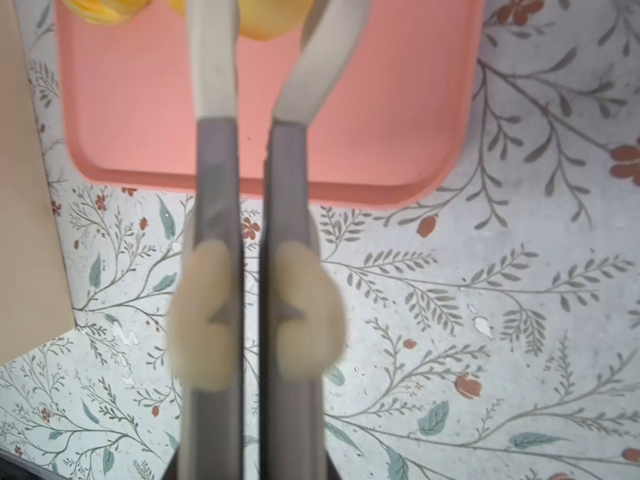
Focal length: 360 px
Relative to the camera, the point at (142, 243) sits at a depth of 0.252 metres.
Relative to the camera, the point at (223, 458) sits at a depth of 0.050 metres.
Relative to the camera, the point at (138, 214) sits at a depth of 0.248 metres.
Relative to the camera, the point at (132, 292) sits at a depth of 0.263 metres.
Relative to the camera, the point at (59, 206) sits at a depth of 0.274 metres.
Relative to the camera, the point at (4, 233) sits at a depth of 0.236 metres.
